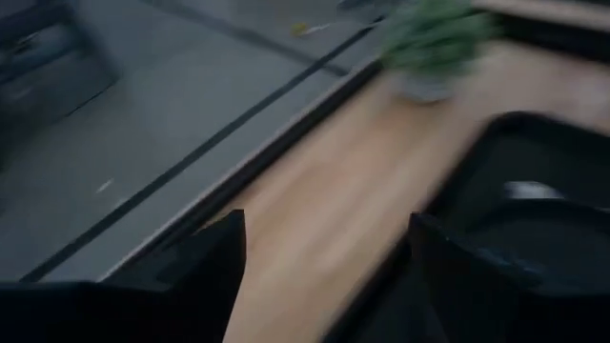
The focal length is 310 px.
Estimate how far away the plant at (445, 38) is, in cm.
38.4
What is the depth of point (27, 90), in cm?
233.0
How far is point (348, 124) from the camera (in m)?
0.46
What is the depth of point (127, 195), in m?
1.55
